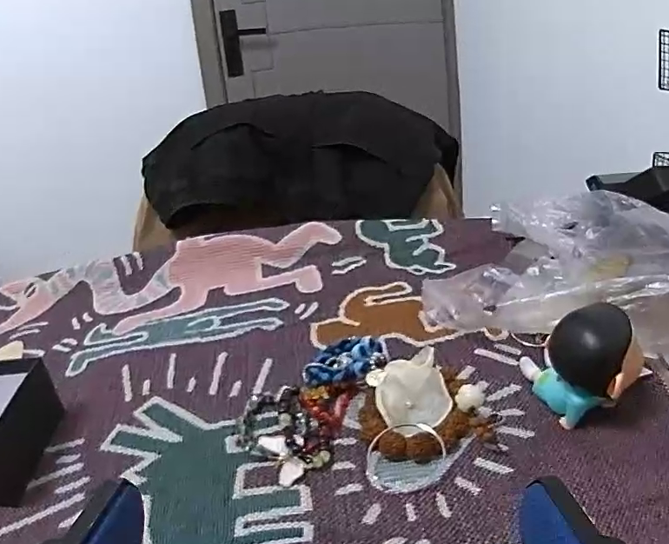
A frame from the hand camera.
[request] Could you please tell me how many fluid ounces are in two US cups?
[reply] 16 US fluid ounces.
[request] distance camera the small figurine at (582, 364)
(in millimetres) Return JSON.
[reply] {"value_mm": 310}
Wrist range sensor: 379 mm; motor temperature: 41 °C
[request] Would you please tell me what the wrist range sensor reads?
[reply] It reads 379 mm.
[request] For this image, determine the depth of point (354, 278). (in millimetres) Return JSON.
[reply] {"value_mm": 579}
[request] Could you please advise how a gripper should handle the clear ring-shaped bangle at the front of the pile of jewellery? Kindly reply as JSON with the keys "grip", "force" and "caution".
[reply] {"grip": "pinch one side of the ring", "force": "gentle", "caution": "lift slowly so it does not snag on the nearby beads"}
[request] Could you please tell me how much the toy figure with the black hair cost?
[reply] Sorry, the photo can't show its price.
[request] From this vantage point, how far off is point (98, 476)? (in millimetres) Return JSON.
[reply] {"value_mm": 339}
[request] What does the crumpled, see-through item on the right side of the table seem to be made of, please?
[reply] It seems to be made of thin, clear plastic.
